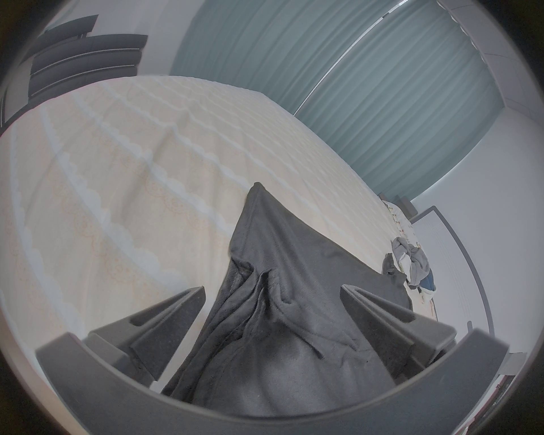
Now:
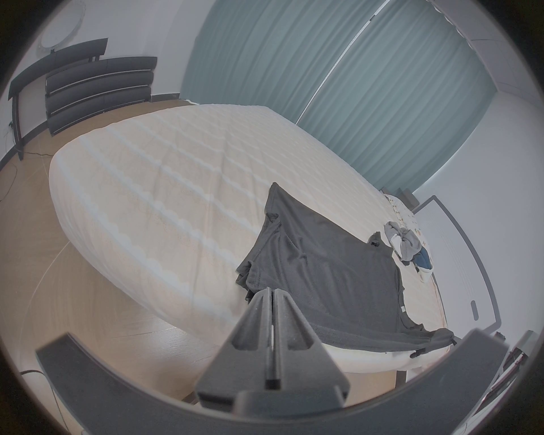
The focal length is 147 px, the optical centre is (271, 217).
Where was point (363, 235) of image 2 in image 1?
[377, 262]
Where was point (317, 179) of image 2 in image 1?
[322, 180]
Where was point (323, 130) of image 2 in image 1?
[323, 125]
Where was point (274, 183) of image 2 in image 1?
[258, 185]
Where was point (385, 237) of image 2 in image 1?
[394, 258]
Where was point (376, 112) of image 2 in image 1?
[382, 112]
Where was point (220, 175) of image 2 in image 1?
[147, 167]
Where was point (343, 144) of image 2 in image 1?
[344, 143]
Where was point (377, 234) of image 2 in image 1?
[390, 256]
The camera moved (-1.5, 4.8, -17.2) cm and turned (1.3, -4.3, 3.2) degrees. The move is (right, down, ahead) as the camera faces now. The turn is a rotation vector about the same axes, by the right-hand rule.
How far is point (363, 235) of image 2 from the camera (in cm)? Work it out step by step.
In image 1: (377, 262)
Lens distortion: too large to triangulate
Depth by eye ≈ 49.1 cm
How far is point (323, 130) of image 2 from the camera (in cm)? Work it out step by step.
In image 1: (323, 125)
Lens distortion: too large to triangulate
Depth by eye ≈ 139.6 cm
